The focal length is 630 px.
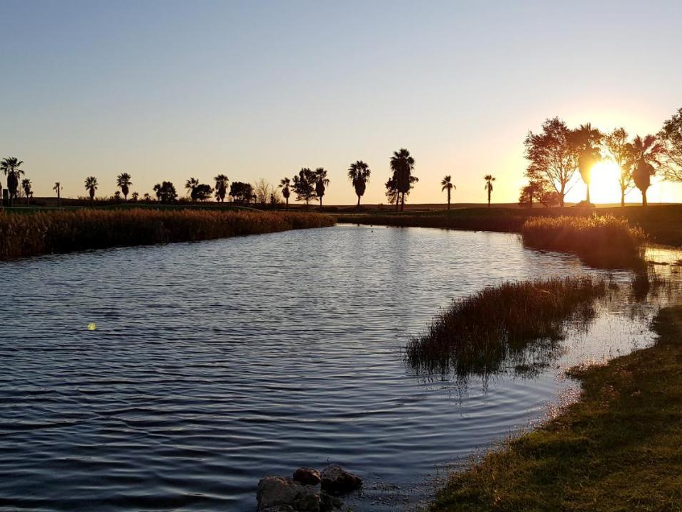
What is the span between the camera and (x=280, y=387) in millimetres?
11493

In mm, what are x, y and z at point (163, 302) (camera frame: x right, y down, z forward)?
(-6060, 1589, 21644)

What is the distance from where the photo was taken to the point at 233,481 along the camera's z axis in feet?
24.6

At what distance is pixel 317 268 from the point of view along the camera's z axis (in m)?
35.2

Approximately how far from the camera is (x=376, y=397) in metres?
10.9

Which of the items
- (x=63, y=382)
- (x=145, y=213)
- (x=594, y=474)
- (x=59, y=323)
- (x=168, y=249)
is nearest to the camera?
(x=594, y=474)

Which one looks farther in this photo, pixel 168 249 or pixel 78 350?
pixel 168 249

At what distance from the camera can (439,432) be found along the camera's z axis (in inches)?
359

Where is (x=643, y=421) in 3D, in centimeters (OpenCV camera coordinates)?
(417, 228, 862)

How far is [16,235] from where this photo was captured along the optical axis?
37270 mm

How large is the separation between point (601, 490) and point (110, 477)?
5.59 meters

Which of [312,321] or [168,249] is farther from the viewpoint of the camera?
[168,249]

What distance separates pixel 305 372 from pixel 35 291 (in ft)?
48.0

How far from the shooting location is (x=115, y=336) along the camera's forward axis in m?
15.9

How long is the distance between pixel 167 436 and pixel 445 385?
208 inches

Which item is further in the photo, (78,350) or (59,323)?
(59,323)

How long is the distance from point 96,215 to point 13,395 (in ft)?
134

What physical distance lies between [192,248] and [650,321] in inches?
1454

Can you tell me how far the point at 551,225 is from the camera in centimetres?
5007

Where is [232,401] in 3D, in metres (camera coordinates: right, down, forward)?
(-1.82, 2.44, 10.66)

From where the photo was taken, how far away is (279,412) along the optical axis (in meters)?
10.1

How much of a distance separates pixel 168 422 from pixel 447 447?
164 inches

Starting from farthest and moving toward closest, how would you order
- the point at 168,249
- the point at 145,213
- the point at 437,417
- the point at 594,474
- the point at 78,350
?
the point at 145,213 → the point at 168,249 → the point at 78,350 → the point at 437,417 → the point at 594,474
